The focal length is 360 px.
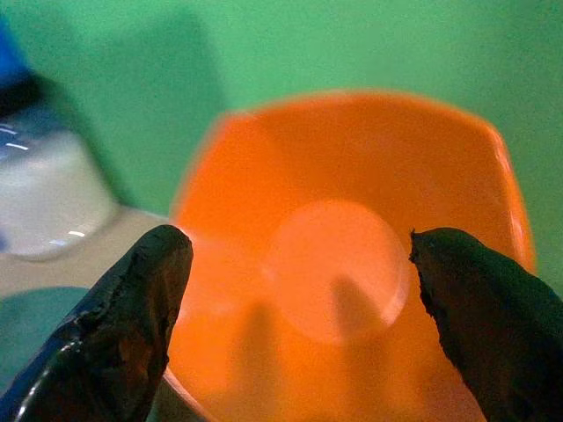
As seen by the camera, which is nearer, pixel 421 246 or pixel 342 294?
pixel 421 246

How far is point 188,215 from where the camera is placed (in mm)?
219

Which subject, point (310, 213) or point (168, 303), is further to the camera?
point (310, 213)

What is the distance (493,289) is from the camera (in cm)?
7.0

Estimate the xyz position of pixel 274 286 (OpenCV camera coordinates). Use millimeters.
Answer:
(-5, 52, 237)

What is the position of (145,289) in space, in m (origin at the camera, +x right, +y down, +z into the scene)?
(-0.027, 0.016, 0.070)

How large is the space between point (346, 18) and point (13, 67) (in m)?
0.326

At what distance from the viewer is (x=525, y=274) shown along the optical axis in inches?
2.83

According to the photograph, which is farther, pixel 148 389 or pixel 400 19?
pixel 400 19

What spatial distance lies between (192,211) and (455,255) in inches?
6.61

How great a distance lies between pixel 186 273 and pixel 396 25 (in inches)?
5.64

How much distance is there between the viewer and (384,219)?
217 millimetres

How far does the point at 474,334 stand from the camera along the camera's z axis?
0.076 meters

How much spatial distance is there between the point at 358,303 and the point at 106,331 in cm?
18.0

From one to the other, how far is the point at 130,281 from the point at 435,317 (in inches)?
2.89

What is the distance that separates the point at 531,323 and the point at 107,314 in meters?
0.075

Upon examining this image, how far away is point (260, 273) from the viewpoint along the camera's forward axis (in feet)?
0.783

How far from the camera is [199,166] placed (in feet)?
0.709

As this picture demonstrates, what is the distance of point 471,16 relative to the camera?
0.146 m

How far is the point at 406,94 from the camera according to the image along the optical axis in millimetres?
172

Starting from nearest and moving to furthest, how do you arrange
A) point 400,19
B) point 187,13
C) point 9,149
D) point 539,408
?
point 539,408 < point 400,19 < point 187,13 < point 9,149

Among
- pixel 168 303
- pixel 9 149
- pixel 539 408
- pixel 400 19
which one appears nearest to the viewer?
pixel 539 408

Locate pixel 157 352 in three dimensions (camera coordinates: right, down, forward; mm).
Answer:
(-25, 29, 72)
